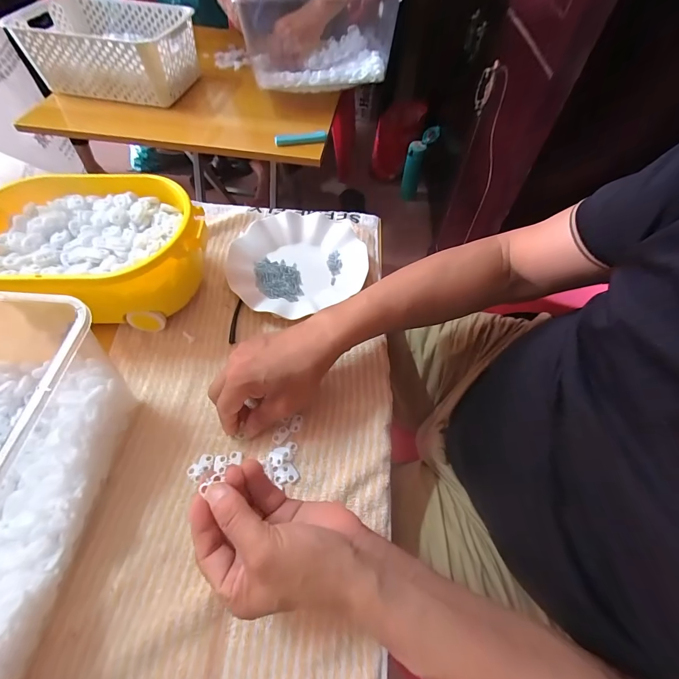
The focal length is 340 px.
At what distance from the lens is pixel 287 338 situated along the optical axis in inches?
12.20

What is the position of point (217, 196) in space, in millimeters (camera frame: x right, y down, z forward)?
(-459, -537, 1274)

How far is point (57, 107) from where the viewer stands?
2.261ft

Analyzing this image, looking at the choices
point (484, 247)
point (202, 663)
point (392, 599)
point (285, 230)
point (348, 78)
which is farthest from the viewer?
point (348, 78)

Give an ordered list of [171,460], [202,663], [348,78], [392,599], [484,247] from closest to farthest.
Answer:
[392,599]
[202,663]
[171,460]
[484,247]
[348,78]

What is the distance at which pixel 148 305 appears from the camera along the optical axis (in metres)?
0.372

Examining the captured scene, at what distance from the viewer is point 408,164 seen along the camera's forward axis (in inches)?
51.12

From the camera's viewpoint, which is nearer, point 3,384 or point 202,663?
point 202,663

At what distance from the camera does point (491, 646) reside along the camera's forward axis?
22.0 cm

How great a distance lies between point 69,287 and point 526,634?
0.465m

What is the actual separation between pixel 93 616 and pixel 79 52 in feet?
2.914

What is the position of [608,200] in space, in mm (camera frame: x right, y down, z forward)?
(228, -118, 286)

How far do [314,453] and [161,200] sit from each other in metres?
0.351

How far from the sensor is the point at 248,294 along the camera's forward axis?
1.359 ft

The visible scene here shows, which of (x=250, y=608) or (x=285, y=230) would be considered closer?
(x=250, y=608)

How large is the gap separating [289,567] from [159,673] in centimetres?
15.8

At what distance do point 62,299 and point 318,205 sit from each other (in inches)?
50.92

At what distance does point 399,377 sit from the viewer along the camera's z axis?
502mm

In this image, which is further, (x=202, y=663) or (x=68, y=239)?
(x=68, y=239)

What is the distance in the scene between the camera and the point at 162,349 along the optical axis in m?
0.395

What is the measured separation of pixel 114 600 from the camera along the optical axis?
27.3cm

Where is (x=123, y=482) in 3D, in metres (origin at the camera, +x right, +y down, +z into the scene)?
(-0.207, 0.137, 0.325)

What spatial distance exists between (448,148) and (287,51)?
2.319ft
